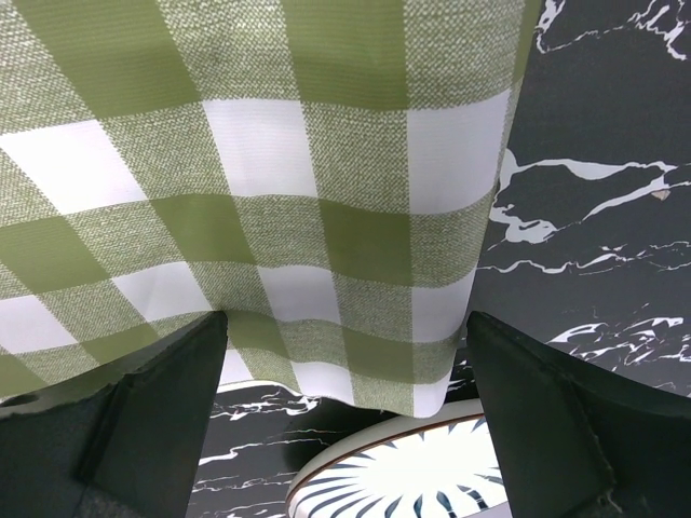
What is the lateral distance, with direction, from the gripper tips to the cloth at 279,164? In mm, please.
Answer:
16 millimeters to the left
